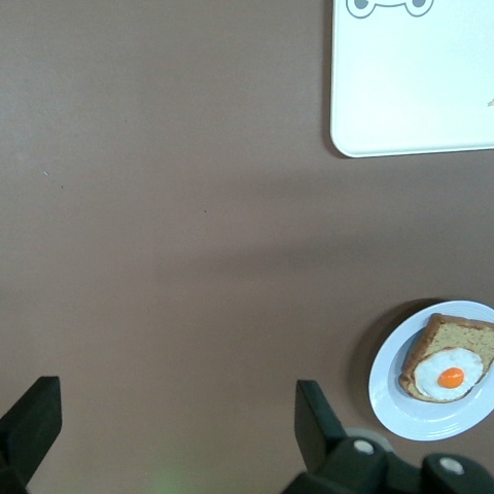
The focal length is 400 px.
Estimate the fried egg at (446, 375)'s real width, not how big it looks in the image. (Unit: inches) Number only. 3.7
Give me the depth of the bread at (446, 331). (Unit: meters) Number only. 0.517
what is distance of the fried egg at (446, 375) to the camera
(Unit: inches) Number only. 21.2
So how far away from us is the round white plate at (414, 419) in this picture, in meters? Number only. 0.575
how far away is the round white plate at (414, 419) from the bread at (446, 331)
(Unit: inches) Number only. 5.9
